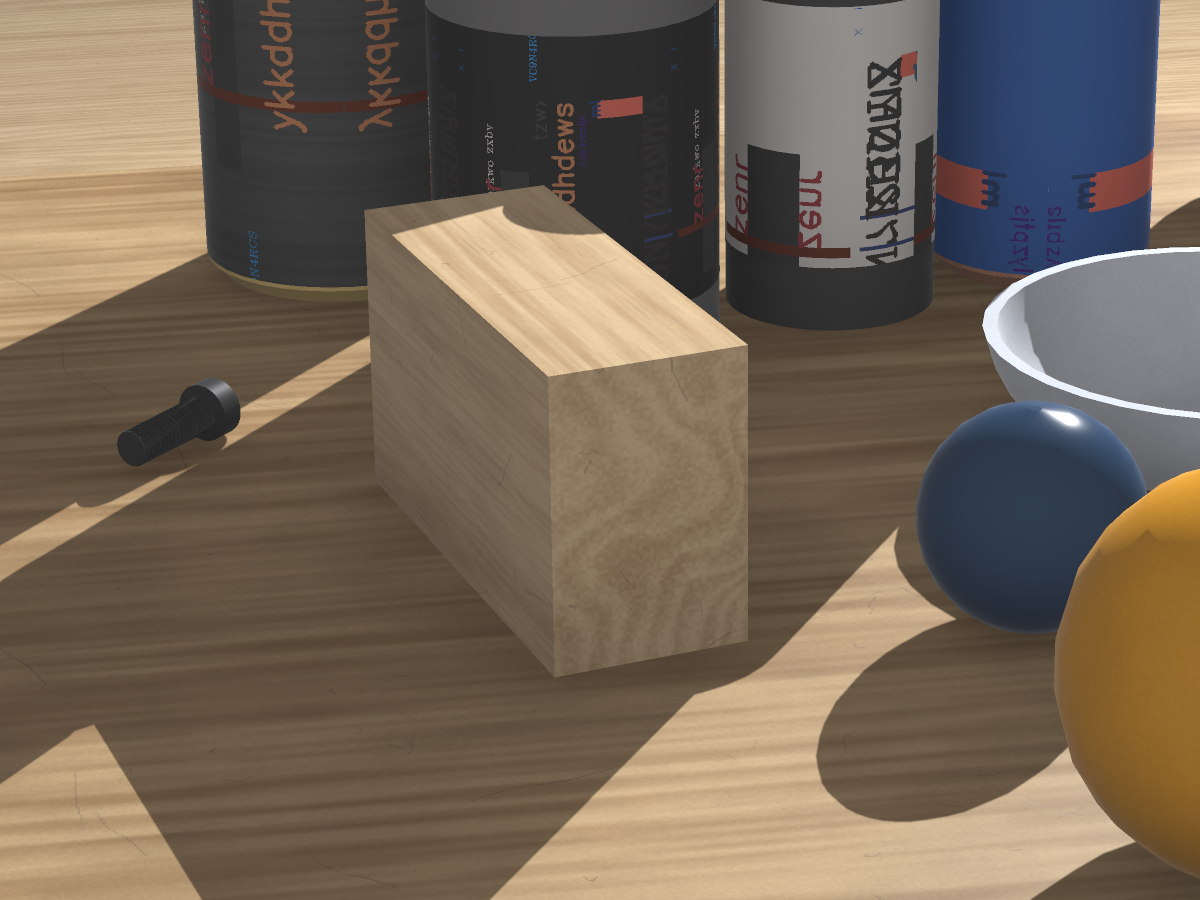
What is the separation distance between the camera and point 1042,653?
0.66 meters

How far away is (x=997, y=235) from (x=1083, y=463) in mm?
196

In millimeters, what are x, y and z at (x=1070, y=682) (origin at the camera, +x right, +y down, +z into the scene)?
(74, 36, 562)

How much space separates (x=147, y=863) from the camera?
58.7 centimetres

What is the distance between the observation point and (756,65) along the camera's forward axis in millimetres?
797

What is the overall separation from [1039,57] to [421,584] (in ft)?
0.70

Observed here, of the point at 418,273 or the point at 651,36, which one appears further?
the point at 651,36

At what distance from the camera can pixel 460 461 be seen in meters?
0.68

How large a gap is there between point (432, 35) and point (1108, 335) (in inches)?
6.26

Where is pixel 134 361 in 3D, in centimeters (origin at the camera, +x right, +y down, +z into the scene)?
(-10.4, -2.0, 80.1)

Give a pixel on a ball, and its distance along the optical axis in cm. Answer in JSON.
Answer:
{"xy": [1021, 509], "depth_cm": 63.8}

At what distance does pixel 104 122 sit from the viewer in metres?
3.84

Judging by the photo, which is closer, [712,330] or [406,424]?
[712,330]

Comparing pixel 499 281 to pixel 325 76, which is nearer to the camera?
pixel 499 281

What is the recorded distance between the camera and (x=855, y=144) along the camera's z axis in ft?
2.61

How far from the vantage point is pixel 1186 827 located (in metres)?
0.55

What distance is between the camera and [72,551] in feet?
2.31

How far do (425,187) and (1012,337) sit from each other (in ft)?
0.51
